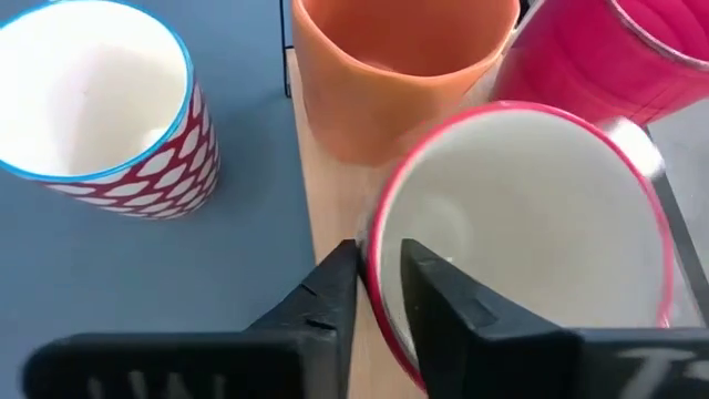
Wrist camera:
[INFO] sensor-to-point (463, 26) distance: 166 mm
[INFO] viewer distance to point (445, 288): 74 mm
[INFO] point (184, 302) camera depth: 240 mm
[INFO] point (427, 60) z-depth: 192 mm
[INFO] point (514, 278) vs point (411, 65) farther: point (411, 65)
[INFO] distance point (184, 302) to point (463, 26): 235 mm
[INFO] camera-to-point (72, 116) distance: 179 mm
